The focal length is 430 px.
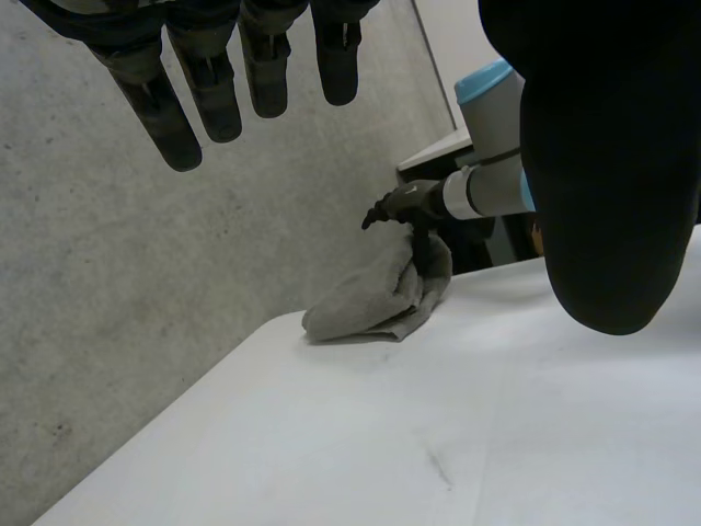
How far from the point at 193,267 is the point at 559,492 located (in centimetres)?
69.4

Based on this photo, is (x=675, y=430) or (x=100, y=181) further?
(x=100, y=181)

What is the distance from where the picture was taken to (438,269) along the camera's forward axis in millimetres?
649

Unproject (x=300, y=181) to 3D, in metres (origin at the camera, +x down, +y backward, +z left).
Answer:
(-0.229, -1.151, 0.136)

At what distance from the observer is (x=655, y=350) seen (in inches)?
14.44

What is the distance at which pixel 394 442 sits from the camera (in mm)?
388

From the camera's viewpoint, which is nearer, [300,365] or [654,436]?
[654,436]

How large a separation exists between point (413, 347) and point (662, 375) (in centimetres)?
26.4

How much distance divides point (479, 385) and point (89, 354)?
1.775ft

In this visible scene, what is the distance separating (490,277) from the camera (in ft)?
2.14

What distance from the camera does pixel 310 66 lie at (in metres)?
1.32

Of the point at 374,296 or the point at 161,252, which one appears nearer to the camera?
the point at 374,296

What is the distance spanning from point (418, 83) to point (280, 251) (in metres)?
1.59

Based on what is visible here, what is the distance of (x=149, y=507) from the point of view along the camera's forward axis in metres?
0.44

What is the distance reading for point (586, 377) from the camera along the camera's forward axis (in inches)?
14.49

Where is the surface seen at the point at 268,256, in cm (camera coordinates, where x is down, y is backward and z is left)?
(-2.2, -98.3, 18.9)

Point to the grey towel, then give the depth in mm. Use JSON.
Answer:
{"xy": [378, 297], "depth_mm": 594}

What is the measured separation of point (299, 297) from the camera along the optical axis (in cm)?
104.4
